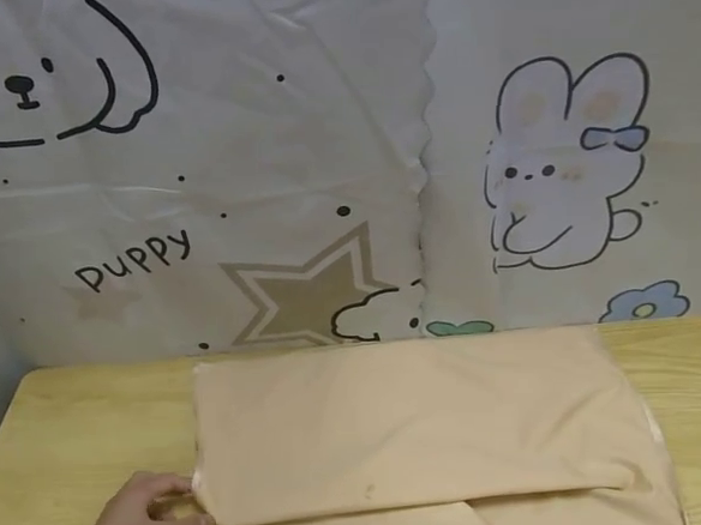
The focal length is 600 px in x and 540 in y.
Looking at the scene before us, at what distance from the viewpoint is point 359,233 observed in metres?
0.643

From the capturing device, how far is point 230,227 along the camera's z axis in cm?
61.4

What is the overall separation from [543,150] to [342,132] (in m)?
0.198

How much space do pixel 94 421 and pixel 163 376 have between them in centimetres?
10.4

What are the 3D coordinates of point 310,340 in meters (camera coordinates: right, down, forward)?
(-0.048, 0.105, 0.729)

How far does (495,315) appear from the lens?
2.463 ft

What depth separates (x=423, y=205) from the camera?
2.006 ft

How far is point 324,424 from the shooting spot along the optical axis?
0.629 metres

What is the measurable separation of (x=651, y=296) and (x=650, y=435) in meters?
0.195

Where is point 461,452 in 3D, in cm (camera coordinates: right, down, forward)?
(10.8, 20.7, 59.3)

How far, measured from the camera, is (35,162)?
536mm

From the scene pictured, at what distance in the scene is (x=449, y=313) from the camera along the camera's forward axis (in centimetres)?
74.1

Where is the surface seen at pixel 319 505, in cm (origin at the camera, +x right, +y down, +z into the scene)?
(-2.8, 25.4, 54.3)

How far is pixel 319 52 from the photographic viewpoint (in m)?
0.507

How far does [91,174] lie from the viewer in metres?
0.551
